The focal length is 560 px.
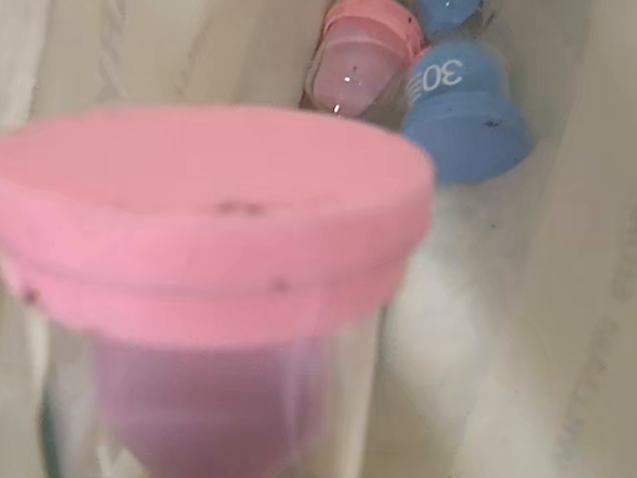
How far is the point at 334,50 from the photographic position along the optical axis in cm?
21.9

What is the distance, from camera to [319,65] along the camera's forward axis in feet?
0.73

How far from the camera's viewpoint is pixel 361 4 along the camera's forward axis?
0.22 m

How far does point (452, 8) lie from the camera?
21.9 cm

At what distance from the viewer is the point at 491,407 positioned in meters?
0.19
